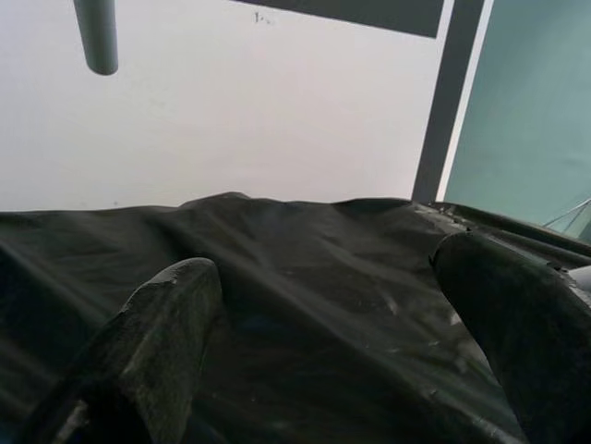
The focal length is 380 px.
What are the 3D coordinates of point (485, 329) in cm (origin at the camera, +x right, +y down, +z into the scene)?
(4.1, 2.4, 8.4)

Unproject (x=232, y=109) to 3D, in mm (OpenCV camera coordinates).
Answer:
(-97, -159, 526)

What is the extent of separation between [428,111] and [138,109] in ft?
1.520

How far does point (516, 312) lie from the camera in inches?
2.88

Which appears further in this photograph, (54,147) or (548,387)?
(54,147)

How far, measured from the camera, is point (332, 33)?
534mm

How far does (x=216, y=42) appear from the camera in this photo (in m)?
0.487

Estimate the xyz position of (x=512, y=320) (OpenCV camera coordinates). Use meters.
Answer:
(0.042, 0.019, 0.074)

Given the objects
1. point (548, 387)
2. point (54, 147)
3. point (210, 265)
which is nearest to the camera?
point (548, 387)

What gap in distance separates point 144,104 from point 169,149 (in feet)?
0.213

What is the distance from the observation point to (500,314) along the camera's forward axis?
0.256 feet

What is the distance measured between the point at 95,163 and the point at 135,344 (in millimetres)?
506

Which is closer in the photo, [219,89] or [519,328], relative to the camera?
[519,328]

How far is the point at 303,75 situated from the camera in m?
0.541

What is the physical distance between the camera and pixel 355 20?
538 millimetres

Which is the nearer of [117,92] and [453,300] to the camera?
[453,300]

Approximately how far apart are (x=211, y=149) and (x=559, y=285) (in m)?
0.516

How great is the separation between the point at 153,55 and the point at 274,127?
184mm

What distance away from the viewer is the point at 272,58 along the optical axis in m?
0.518

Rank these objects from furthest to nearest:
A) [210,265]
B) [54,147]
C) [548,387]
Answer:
[54,147] > [210,265] > [548,387]

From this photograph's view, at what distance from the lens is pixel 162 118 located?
50.2cm

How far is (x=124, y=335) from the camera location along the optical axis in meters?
0.063

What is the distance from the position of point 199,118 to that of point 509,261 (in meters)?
0.500
